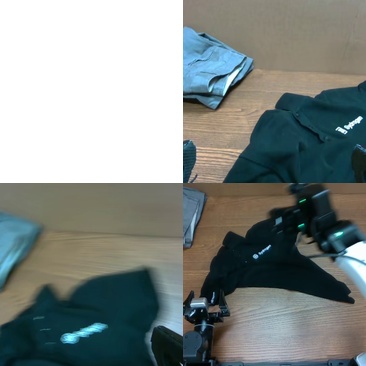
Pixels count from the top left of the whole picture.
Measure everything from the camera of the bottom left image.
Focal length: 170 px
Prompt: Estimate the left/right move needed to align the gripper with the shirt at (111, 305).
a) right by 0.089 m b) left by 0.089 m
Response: a

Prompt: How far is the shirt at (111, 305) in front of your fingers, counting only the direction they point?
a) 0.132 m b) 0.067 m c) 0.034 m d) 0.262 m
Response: d

